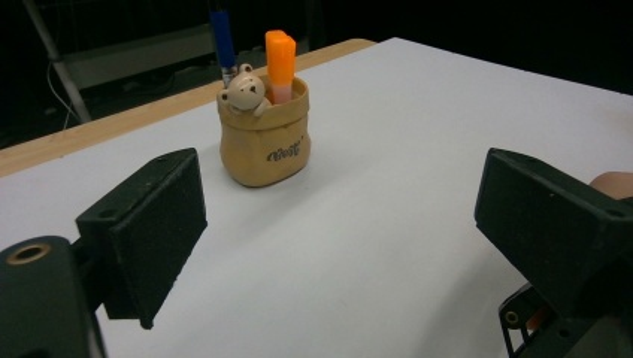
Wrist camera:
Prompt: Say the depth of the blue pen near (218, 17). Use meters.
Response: I'd say 0.217 meters.

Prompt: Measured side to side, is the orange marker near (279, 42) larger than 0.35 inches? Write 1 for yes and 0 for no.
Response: 1

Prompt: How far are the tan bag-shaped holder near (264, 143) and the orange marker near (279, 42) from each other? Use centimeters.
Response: 7.9 centimeters

